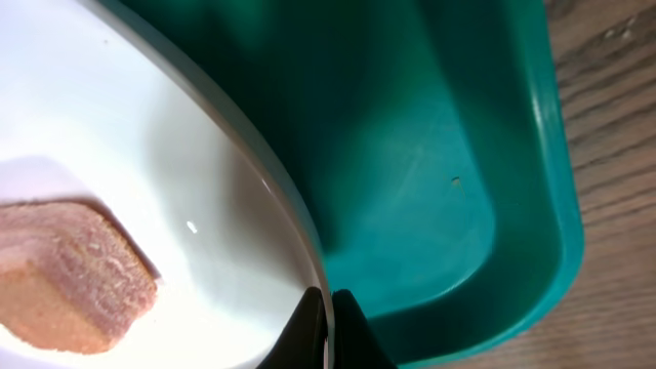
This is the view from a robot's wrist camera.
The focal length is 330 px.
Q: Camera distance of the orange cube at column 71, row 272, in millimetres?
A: It's roughly 100 mm from the lens.
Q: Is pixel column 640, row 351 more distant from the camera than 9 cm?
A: Yes.
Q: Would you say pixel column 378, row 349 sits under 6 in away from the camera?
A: Yes.
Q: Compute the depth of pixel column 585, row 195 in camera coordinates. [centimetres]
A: Maybe 9 cm.
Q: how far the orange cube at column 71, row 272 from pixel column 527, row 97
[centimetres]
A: Approximately 13 cm.
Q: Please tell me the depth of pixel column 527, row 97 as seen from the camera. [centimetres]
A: Roughly 6 cm.
